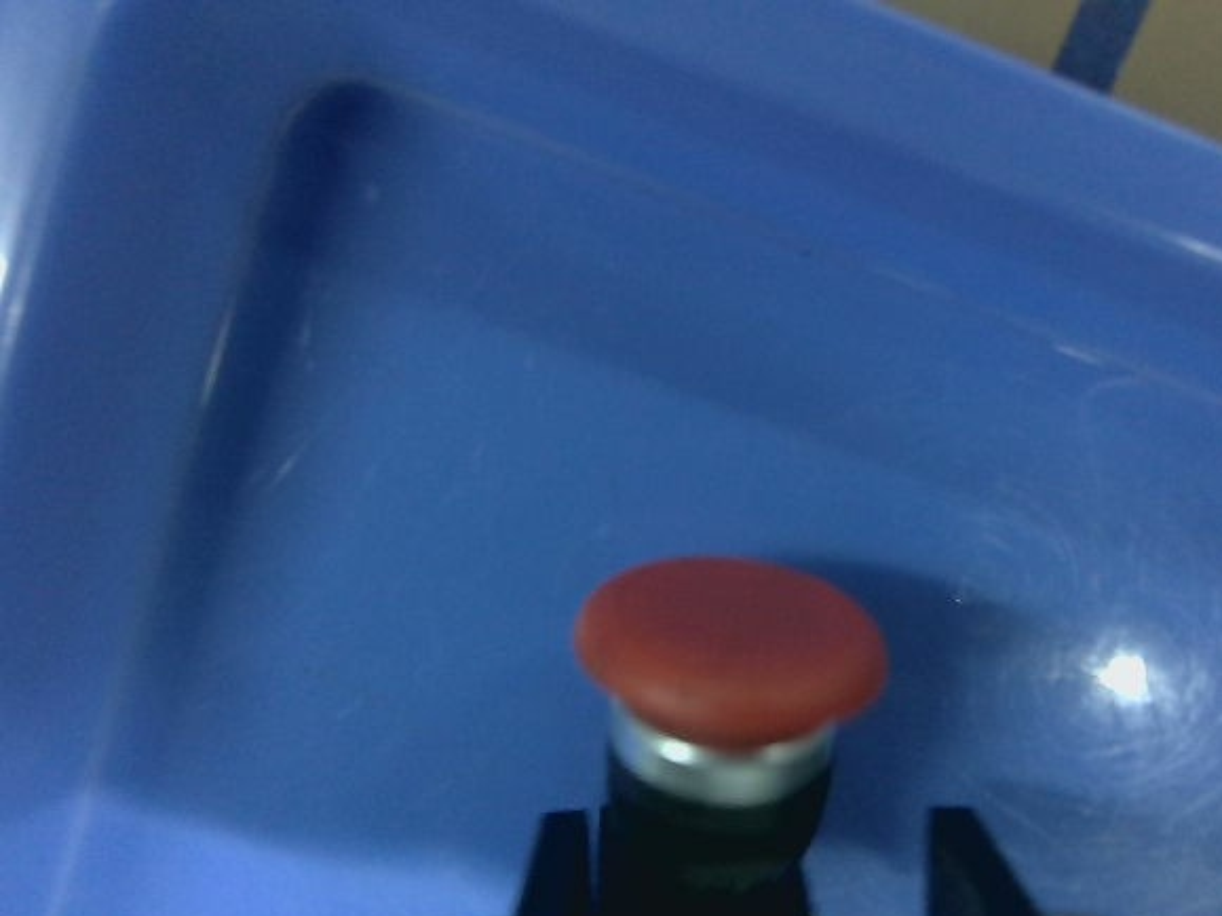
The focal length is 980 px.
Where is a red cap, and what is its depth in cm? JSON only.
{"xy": [724, 653], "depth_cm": 11.3}
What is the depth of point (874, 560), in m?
0.156
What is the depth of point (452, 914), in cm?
16.1
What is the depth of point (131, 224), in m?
0.125
